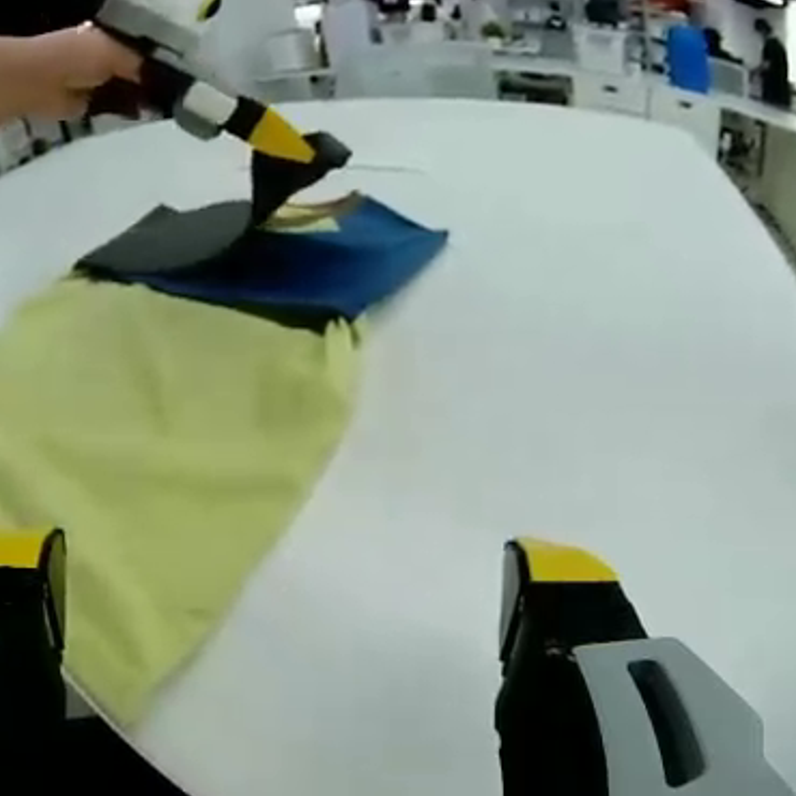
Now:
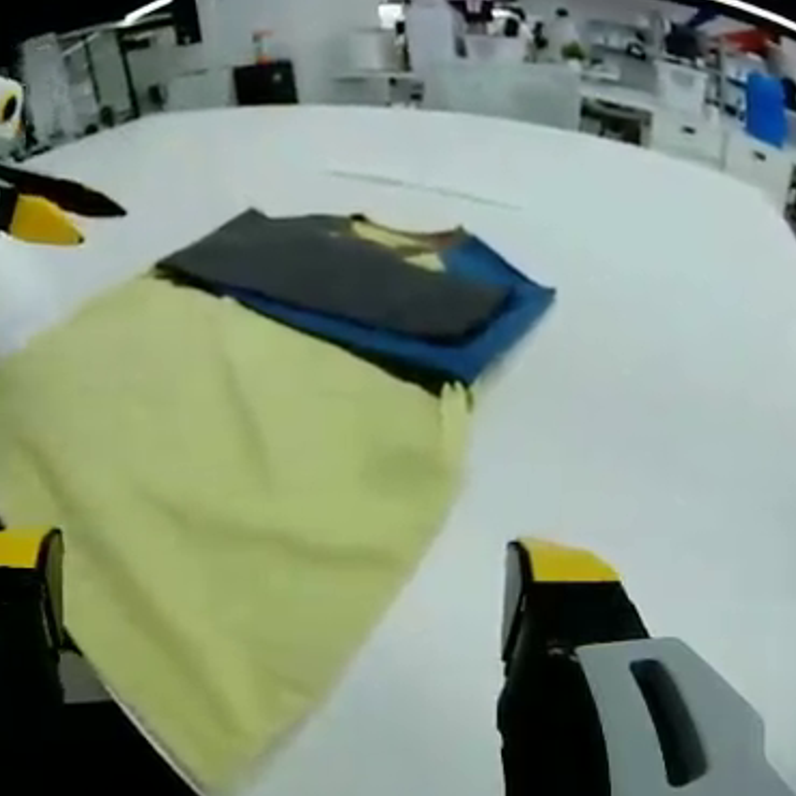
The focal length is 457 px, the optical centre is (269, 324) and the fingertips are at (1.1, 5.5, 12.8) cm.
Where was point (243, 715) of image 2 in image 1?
[147, 645]
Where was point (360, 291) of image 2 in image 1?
[255, 259]
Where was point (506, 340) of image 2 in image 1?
[395, 281]
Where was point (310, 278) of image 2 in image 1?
[209, 255]
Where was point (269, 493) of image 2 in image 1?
[173, 440]
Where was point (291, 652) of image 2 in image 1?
[192, 580]
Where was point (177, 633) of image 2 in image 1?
[89, 574]
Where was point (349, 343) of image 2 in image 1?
[244, 304]
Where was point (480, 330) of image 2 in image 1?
[368, 275]
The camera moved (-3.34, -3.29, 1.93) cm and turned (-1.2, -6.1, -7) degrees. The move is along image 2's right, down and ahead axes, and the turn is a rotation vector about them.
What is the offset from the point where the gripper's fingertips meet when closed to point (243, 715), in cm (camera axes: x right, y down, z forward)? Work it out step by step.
In image 1: (147, 645)
Lens distortion: too large to triangulate
Estimated depth ≈ 12.1 cm
Right of the camera ≈ -0.9 cm
Down from the camera ≈ 14.2 cm
From the fingertips = (right, down, depth) − fingertips = (-0.9, 14.2, 12.1) − (1.1, 5.5, 12.8) = (-2.0, 8.7, -0.7) cm
Between the fingers? no
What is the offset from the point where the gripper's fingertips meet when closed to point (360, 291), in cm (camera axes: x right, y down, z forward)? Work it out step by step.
In image 1: (255, 259)
Lens distortion: small
With the camera's turn undone = (255, 259) rotated by (1.2, 6.1, 7) degrees = (312, 251)
Parallax in x = 312 − 360 = -48 px
Pixels from centre = 312 − 269 = 43 px
Depth = (focal length × move right − pixels from centre × move ahead) / parallax = (457 × (-3.34) − 43 × 1.93) / (-48) = (-1526.38 − 82.99) / (-48) = -1609.37 / (-48) = 33.5 cm
Right of the camera ≈ 6.8 cm
Down from the camera ≈ -2.5 cm
From the fingertips = (right, down, depth) − fingertips = (6.8, -2.5, 33.5) − (1.1, 5.5, 12.8) = (5.7, -8.0, 20.7) cm
Between the fingers? no
